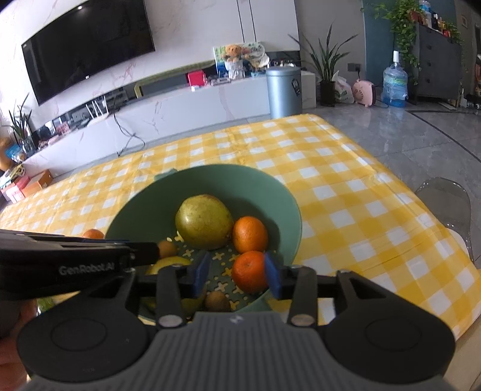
Along the image's vertical axis, the green bowl at (249, 192) is displaced from the orange at (248, 276) in this direction: up.
The move from the orange at (248, 276) to the green fruit at (204, 223) in camera left/right, up/down and forward/back is 4.6 cm to the left, 4.7 cm up and 3.8 cm forward.
